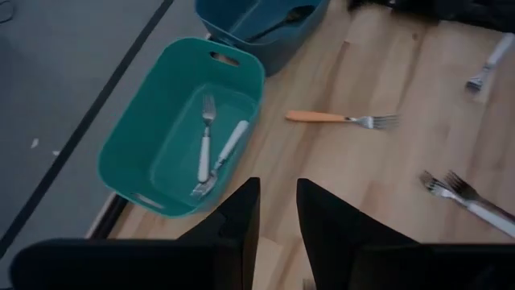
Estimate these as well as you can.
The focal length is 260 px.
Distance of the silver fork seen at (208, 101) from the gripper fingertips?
44.5cm
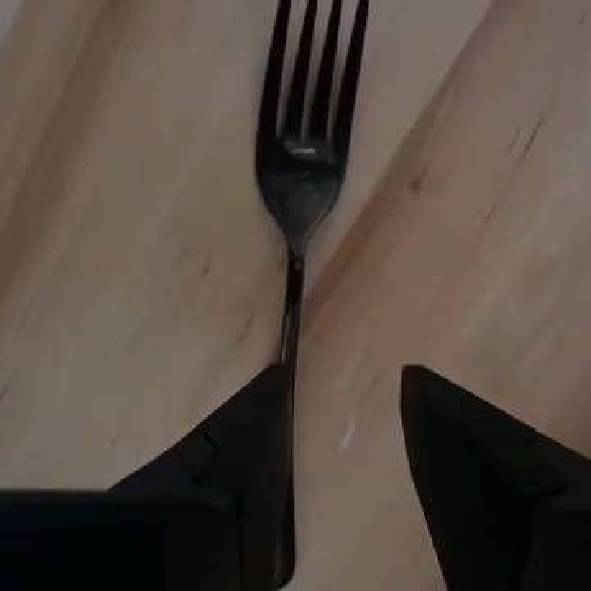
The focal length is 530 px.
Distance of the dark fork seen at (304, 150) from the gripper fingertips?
6.5cm
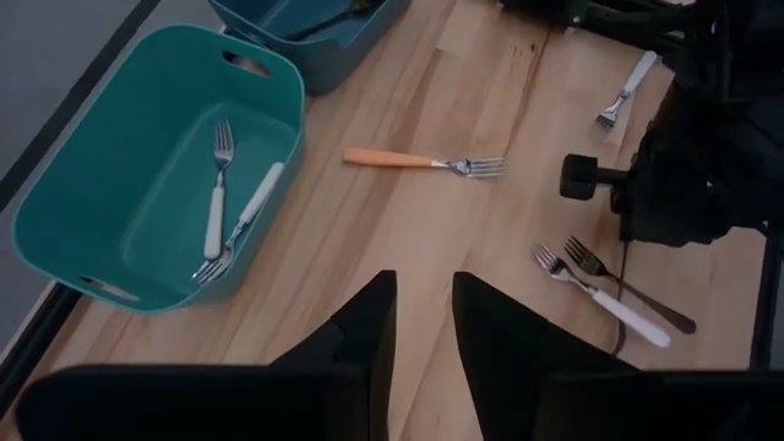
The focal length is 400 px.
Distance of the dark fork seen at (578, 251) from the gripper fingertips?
41.9cm
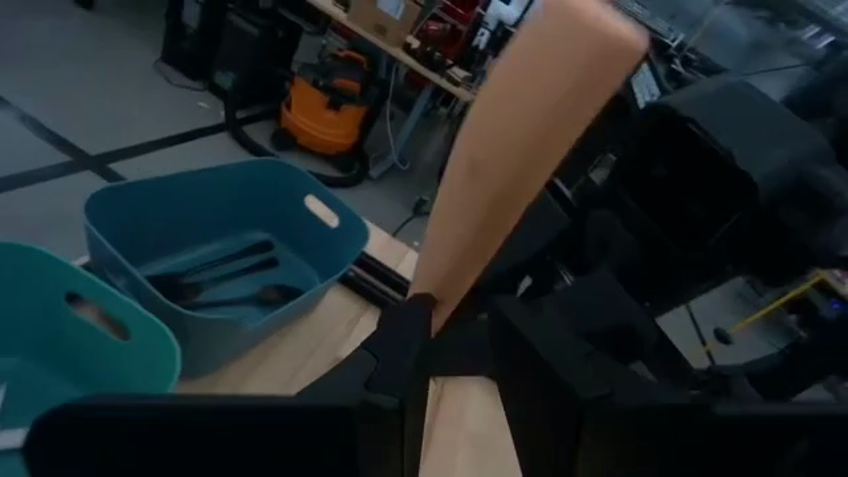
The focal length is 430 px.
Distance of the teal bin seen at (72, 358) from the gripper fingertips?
39.9cm
